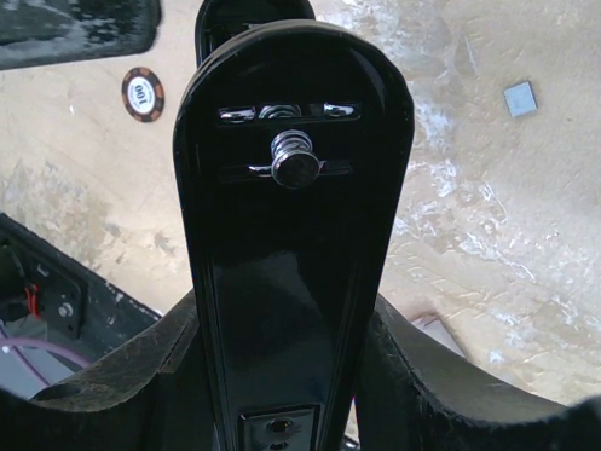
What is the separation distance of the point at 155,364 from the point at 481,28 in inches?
9.68

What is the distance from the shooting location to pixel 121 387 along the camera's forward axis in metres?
0.075

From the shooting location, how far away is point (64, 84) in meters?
0.424

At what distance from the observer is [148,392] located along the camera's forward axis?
2.87 inches

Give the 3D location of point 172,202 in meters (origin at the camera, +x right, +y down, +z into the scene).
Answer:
(-0.100, -0.018, 0.406)

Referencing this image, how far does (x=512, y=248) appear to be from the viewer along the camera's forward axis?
29.2 cm

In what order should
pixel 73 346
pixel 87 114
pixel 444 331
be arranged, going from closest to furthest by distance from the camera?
pixel 444 331
pixel 87 114
pixel 73 346

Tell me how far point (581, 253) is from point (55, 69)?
0.404m

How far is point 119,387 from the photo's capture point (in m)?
0.075

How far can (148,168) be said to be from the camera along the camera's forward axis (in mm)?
407

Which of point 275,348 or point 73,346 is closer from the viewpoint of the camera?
point 275,348

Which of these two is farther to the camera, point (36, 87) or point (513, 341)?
point (36, 87)

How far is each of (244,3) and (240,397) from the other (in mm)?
88

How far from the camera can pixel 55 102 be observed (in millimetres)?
435

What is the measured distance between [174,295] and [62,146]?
162mm

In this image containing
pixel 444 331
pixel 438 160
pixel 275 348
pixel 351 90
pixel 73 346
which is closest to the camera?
pixel 351 90

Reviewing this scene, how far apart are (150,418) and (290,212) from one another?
37 mm

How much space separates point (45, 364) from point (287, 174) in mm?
577

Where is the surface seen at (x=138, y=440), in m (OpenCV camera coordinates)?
(-0.020, 0.026, 0.063)

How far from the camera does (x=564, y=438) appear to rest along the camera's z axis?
3.9 cm

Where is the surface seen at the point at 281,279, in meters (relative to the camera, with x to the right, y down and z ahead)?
(-0.004, 0.010, 0.094)

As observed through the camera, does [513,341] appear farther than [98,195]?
No

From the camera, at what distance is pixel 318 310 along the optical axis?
0.332 feet
